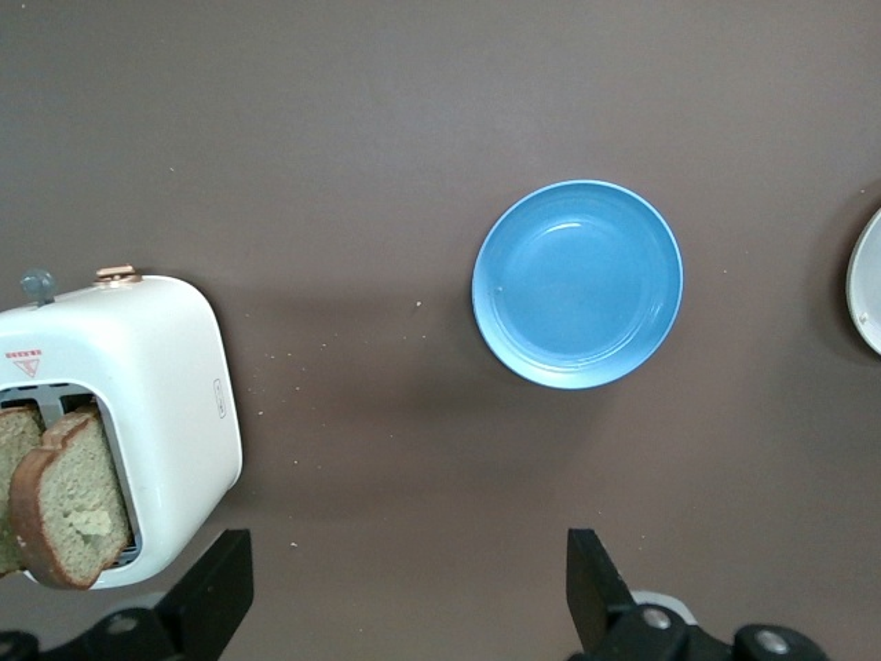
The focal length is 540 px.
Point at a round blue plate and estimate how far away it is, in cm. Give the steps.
Position in the image: (578, 282)
Edge pixels: (471, 285), (683, 285)
Size in the image = 683 - 471 = 212 px
Real size ≈ 19.8 cm
Distance from the camera = focal length · real size / size in the image = 540 · 19.8 / 212 = 50.4 cm
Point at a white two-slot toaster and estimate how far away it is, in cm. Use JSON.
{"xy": [131, 413], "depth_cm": 37.6}
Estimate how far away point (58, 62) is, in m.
0.462
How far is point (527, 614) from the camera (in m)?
0.618
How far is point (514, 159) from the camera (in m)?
0.491
